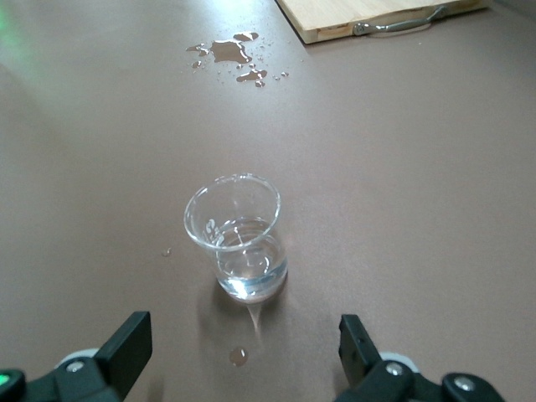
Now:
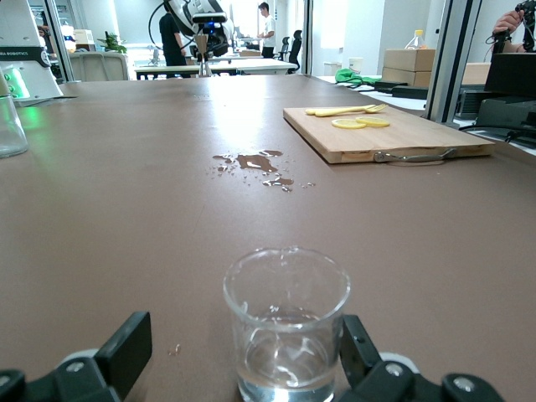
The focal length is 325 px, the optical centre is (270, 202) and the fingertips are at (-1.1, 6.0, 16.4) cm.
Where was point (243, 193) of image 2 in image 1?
[217, 94]
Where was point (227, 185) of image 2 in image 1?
[201, 86]
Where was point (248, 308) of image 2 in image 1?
[215, 222]
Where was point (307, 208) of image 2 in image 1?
[279, 105]
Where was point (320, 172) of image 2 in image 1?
[295, 57]
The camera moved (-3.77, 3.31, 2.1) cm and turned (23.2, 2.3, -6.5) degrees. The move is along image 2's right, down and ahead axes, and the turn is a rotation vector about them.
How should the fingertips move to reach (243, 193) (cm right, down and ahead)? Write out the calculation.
Same point in image 1: (217, 94)
Lens distortion: small
With the camera's turn undone = (217, 94) rotated by (-23.2, -2.3, 6.5) degrees = (211, 223)
Shift in x = 211 - 243 = -32 px
Pixels from centre = 211 - 270 = -59 px
Depth = (focal length * move right - pixels from centre * move ahead) / shift = (325 * (-3.77) - (-59) * 2.1) / (-32) = (-1225.25 - (-123.9)) / (-32) = -1101.35 / (-32) = 34.4 cm
Right of the camera = (x - centre x) * depth / focal length = (243 - 270) * 34.4 / 325 = -2.9 cm
Down from the camera = (y - centre y) * depth / focal length = (193 - 202) * 34.4 / 325 = -1.0 cm
From the fingertips = (right, down, depth) - fingertips = (-2.9, -1.0, 34.4) - (-1.1, 6.0, 16.4) = (-1.8, -7.0, 18.0) cm
Between the fingers? no
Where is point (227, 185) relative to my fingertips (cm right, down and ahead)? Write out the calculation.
Same point in image 1: (201, 86)
Lens distortion: small
With the camera's turn undone = (201, 86) rotated by (-23.2, -2.3, 6.5) degrees = (197, 214)
Shift in x = 197 - 227 = -30 px
Pixels from centre = 197 - 270 = -73 px
Depth = (focal length * move right - pixels from centre * move ahead) / shift = (325 * (-3.77) - (-73) * 2.1) / (-30) = (-1225.25 - (-153.3)) / (-30) = -1071.95 / (-30) = 35.7 cm
Right of the camera = (x - centre x) * depth / focal length = (227 - 270) * 35.7 / 325 = -4.7 cm
Down from the camera = (y - centre y) * depth / focal length = (185 - 202) * 35.7 / 325 = -1.9 cm
From the fingertips = (right, down, depth) - fingertips = (-4.7, -1.9, 35.7) - (-1.1, 6.0, 16.4) = (-3.6, -7.9, 19.3) cm
Between the fingers? no
